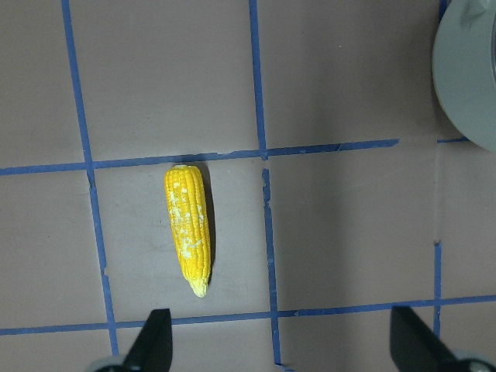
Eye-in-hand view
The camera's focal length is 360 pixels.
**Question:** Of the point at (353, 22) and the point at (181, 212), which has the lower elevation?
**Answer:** the point at (353, 22)

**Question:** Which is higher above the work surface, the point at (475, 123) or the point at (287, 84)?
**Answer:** the point at (475, 123)

